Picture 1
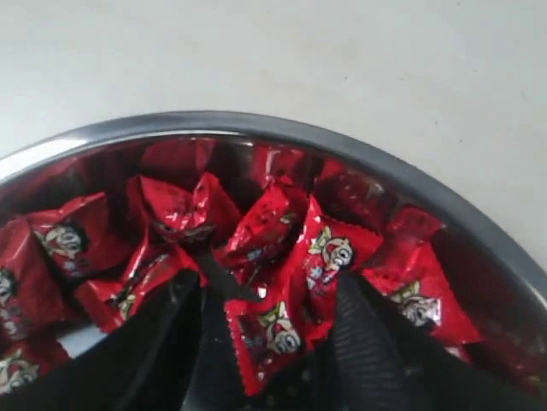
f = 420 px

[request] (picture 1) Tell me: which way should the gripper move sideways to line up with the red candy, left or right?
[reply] left
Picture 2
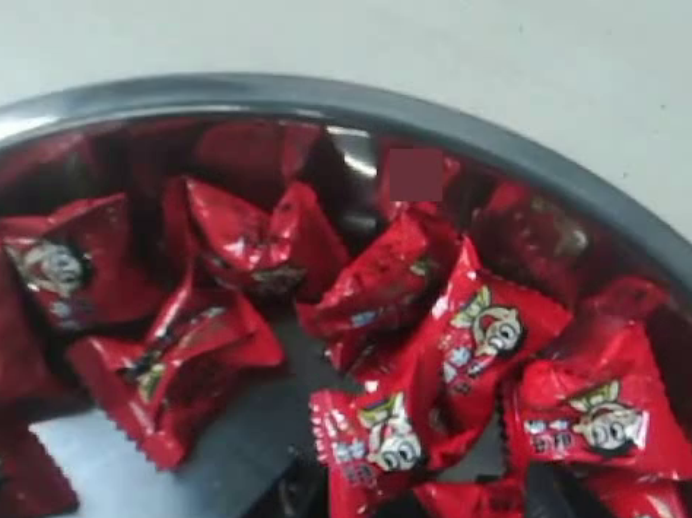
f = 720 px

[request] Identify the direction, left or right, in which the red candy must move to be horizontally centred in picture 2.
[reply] right
